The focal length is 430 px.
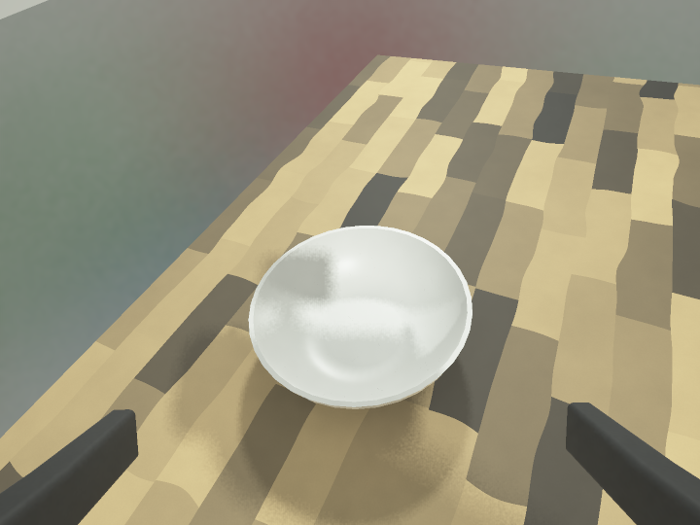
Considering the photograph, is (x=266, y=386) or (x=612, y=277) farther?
(x=612, y=277)

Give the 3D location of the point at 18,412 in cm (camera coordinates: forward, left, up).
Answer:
(111.2, 85.2, -38.7)

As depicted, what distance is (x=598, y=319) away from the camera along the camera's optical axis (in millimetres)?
297

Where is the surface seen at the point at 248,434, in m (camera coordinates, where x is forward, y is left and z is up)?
(0.267, 0.063, -0.106)

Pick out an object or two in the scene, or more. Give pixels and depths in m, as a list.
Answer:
- bowl (360, 316): 0.314 m

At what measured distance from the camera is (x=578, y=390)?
26.5cm

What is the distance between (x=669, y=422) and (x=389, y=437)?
160 mm

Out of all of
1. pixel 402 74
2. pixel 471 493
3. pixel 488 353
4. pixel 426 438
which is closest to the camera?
pixel 471 493

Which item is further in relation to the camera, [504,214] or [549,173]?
[549,173]

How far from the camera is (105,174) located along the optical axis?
1845mm

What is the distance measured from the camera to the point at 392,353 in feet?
0.954

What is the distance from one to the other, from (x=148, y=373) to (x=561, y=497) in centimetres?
26.9

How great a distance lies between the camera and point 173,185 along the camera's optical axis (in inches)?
68.42

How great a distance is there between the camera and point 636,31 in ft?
7.399

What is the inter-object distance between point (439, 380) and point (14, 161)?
2.423m

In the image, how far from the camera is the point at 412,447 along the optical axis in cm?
25.2

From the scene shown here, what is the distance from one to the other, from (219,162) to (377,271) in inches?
64.76

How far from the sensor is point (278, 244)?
381 mm
